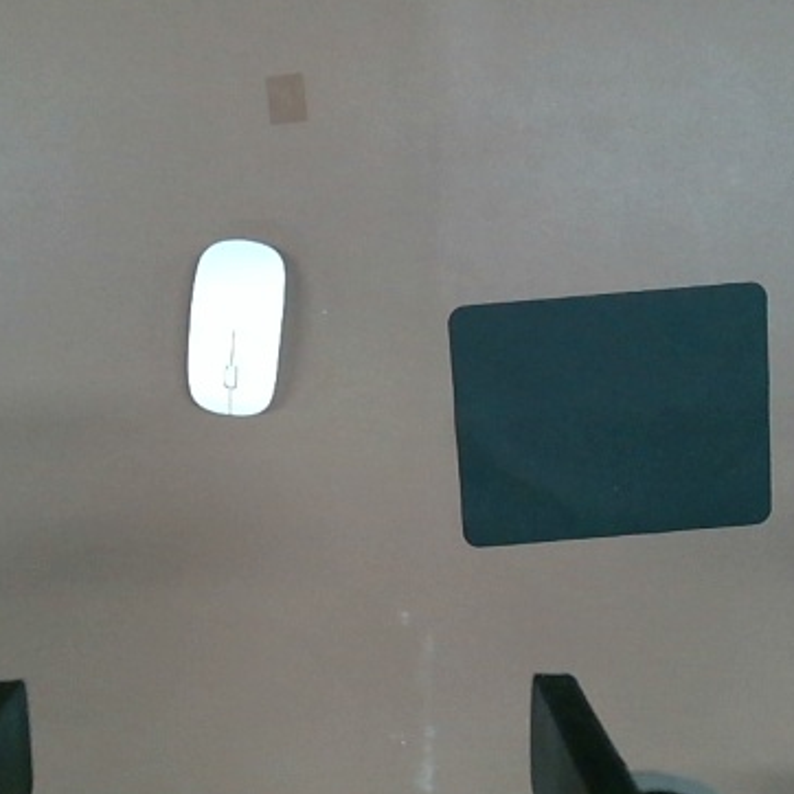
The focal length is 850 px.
### Does the white mouse appear on the left or right relative to the tool tip? Answer in JSON.
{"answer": "left"}

### how far do I still have to push forward to be even with the white mouse
Answer in metres. Answer in JSON.
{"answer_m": 0.383}

### Looking through the wrist camera, do I go up or down to face the white mouse head-on? Answer in JSON.
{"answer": "up"}

